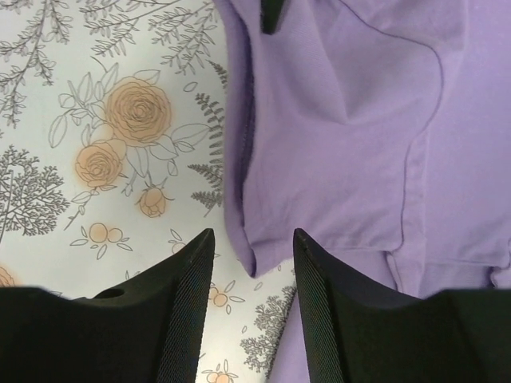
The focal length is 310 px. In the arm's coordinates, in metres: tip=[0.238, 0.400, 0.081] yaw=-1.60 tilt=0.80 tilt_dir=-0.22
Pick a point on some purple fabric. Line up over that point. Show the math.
Purple fabric: pixel (380, 155)
Spot straight below the gripper: (238, 218)
Error right in the image ≈ 0.100 m
Error up in the image ≈ 0.041 m
Image right, in the arm's axes = (cos(yaw), sin(yaw)) = (cos(-1.60), sin(-1.60)) = (-0.029, -1.000)
Image up, in the arm's axes = (-sin(yaw), cos(yaw)) = (1.000, -0.029)
Move = error right × image right + error up × image up = 0.100 × (-0.029, -1.000) + 0.041 × (1.000, -0.029) = (0.038, -0.101) m
New position = tip + move = (0.238, 0.400) + (0.038, -0.101) = (0.276, 0.299) m
Length of the move = √(0.038² + (-0.101)²) = 0.108 m
Lined up before the move (within 0.02 m)? 0.108 ≥ 0.02, so no
